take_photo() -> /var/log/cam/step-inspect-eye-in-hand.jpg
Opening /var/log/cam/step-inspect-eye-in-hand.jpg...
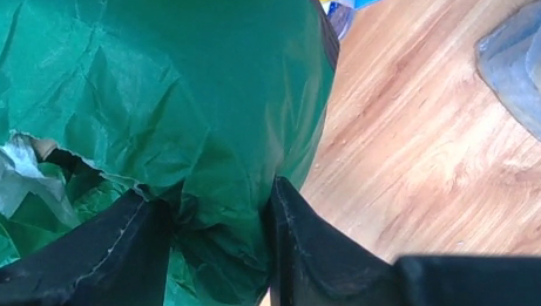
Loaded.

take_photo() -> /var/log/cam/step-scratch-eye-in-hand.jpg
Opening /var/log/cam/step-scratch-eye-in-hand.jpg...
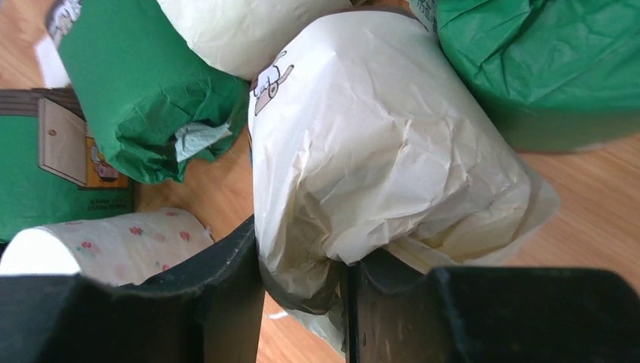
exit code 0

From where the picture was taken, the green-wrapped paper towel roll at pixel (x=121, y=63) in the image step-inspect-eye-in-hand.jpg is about 10.5cm away.
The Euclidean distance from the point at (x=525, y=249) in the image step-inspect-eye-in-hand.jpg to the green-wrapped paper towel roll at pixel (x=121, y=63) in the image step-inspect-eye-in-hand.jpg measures 46.2cm.
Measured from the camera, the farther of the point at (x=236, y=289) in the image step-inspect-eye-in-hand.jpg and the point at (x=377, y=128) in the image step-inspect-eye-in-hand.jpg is the point at (x=377, y=128) in the image step-inspect-eye-in-hand.jpg.
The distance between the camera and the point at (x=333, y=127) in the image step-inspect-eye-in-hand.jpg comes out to 49.7cm.
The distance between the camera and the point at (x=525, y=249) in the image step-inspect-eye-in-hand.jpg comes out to 47.2cm.
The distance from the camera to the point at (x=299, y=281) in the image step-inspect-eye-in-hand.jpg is 7.1cm.
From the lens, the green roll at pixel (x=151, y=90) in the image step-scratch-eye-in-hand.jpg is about 19.3cm away.
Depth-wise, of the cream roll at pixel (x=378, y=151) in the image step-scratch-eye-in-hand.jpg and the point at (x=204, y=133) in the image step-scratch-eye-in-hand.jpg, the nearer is the cream roll at pixel (x=378, y=151) in the image step-scratch-eye-in-hand.jpg.
